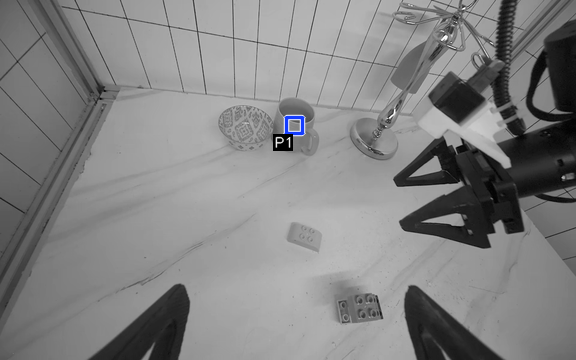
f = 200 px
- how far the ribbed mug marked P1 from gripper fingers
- Roughly 385 millimeters
